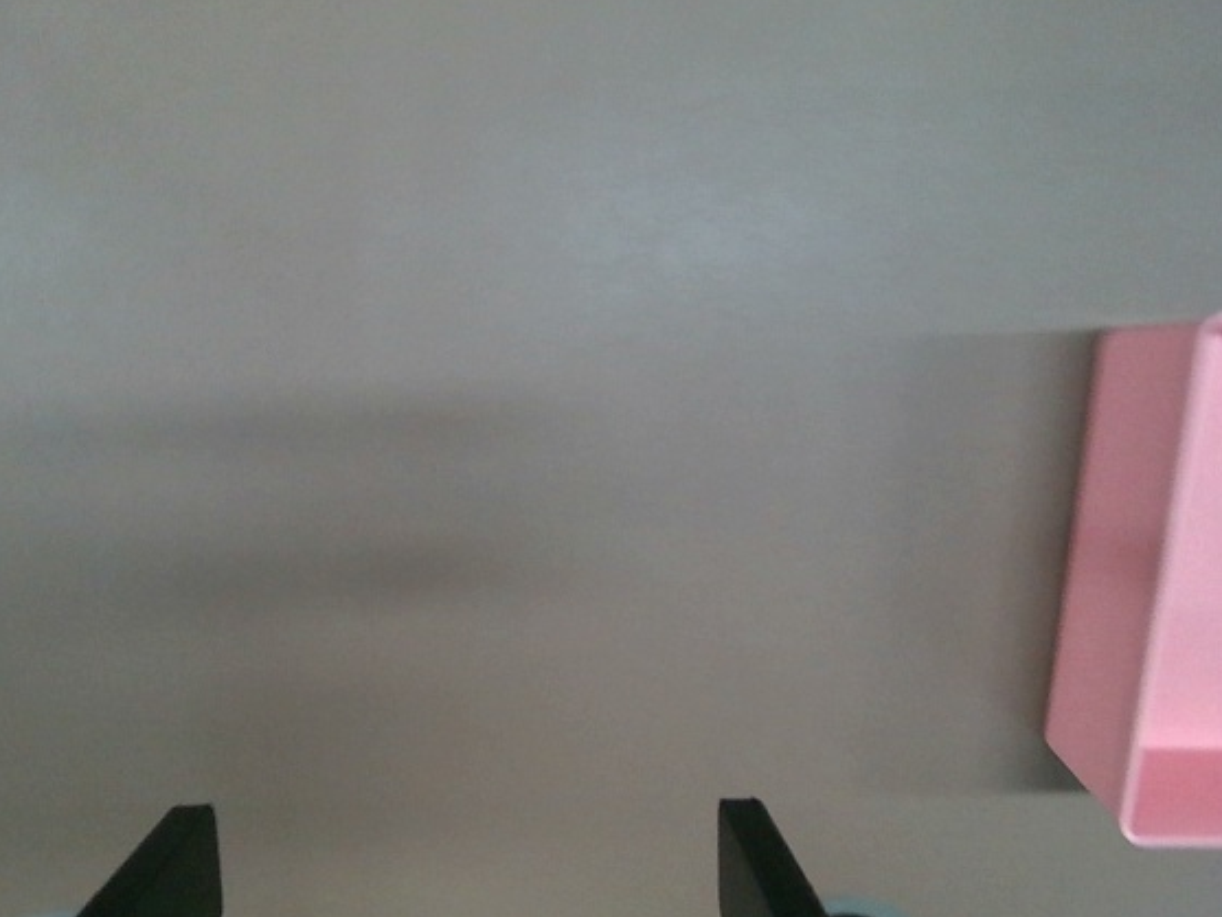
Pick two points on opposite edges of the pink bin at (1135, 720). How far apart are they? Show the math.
Real span ≈ 31.5 cm
Edges: (1136, 330), (1136, 841)
Apparent span = 841 - 330 = 511 px
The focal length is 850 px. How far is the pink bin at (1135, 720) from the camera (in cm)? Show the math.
Distance = focal length · real span / apparent span = 850 · 31.5 / 511 = 52.4 cm
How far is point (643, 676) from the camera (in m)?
0.602
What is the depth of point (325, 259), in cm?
54.4
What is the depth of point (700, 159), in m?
0.526
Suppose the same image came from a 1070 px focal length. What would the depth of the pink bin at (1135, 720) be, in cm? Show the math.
Distance = focal length · real span / apparent span = 1070 · 31.5 / 511 = 66.0 cm
